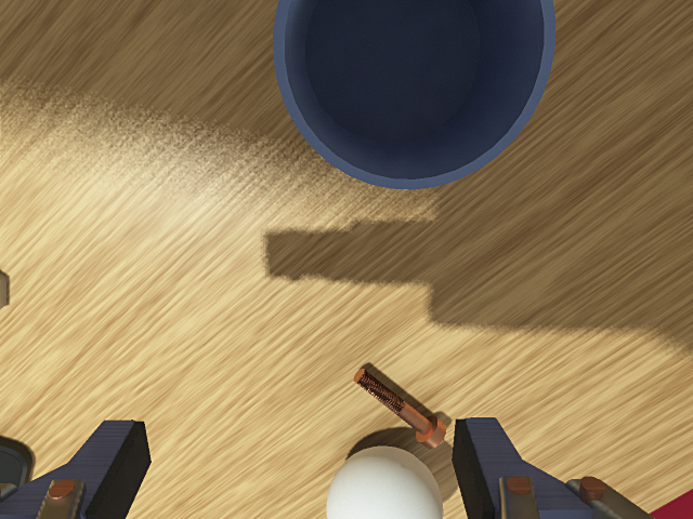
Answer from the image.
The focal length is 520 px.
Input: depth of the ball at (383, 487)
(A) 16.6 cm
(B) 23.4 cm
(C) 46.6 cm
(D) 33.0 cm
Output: B
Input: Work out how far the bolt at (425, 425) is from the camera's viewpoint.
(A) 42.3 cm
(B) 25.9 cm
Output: B
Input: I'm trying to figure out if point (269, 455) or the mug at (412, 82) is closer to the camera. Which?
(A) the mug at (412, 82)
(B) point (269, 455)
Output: A
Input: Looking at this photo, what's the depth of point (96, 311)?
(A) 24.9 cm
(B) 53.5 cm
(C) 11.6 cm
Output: A
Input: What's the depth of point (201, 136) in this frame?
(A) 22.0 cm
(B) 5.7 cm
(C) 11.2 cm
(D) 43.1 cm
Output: A
